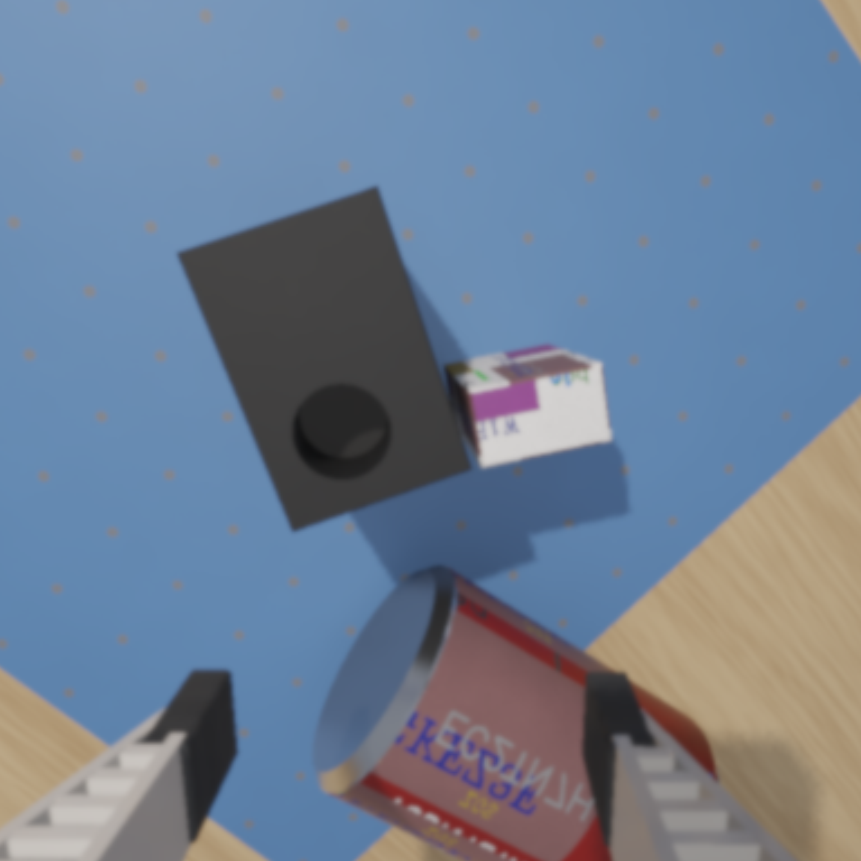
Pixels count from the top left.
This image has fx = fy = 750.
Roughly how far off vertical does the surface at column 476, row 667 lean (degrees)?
around 45 deg
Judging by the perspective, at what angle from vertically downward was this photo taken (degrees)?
around 13 deg
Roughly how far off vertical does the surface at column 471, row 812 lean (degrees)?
around 80 deg
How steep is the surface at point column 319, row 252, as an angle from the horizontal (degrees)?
around 0 deg
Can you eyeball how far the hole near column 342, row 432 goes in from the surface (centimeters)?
around 2.2 centimeters
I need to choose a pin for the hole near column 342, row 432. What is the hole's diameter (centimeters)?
around 2.2 centimeters
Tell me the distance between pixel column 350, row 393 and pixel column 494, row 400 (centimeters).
around 3.6 centimeters
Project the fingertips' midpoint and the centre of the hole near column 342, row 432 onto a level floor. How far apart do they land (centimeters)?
around 4.6 centimeters
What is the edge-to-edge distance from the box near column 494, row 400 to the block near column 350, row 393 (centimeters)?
around 0.4 centimeters
